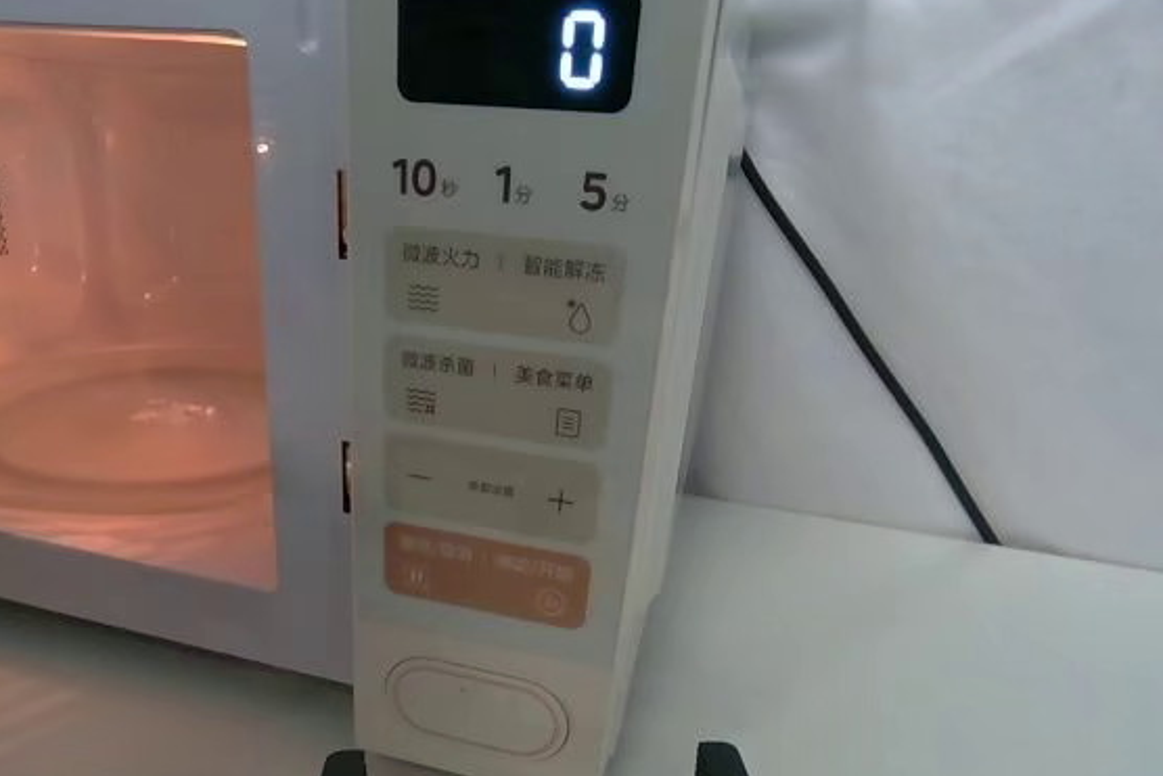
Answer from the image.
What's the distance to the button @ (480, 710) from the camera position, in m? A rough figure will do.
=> 0.25 m
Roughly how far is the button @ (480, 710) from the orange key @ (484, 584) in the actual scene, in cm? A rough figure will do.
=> 4 cm
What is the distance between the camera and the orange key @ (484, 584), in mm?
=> 232 mm
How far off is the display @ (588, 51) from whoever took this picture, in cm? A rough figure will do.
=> 17 cm
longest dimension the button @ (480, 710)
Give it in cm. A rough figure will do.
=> 6 cm
